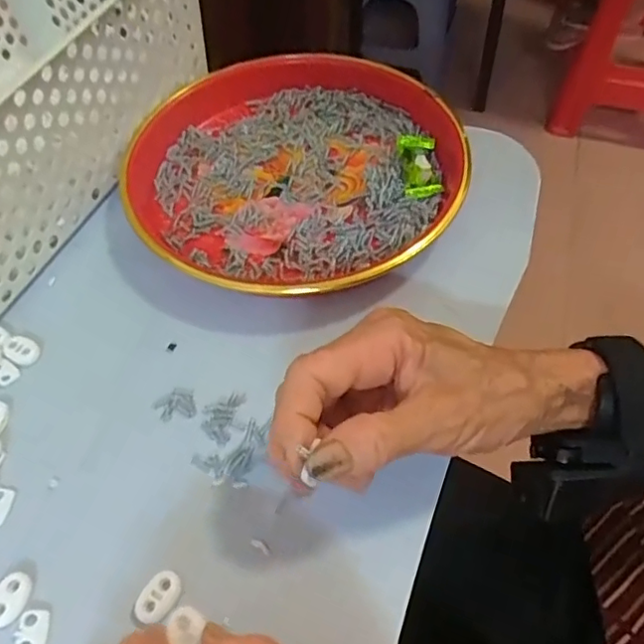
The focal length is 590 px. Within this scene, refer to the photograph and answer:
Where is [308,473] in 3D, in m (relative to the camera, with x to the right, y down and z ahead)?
(-0.005, 0.058, 0.229)

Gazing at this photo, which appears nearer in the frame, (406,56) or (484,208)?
(484,208)

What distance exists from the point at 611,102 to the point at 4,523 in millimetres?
1696

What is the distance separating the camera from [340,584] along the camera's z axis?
0.263 m

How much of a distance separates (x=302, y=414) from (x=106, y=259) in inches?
8.14

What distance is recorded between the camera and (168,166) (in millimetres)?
414

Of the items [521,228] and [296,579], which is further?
[521,228]

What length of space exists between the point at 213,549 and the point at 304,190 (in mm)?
233

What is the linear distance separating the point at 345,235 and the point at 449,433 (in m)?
0.173

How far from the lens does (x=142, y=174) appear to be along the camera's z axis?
407 millimetres

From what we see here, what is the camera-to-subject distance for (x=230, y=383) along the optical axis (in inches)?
12.68

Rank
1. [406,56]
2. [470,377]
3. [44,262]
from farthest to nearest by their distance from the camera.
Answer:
1. [406,56]
2. [44,262]
3. [470,377]

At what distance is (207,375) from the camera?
326 mm

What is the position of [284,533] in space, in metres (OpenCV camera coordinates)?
(-0.017, 0.097, 0.274)

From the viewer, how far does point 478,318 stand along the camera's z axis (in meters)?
0.344

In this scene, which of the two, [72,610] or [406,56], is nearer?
[72,610]

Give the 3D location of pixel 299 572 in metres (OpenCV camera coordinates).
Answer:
(-0.010, 0.112, 0.265)

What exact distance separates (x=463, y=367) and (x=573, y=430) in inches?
2.97

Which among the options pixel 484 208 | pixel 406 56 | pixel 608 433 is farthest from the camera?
pixel 406 56

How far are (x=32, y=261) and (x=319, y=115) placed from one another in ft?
0.727

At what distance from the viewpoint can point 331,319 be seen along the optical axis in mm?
343

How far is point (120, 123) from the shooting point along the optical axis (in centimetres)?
40.4

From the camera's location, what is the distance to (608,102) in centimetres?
155.2
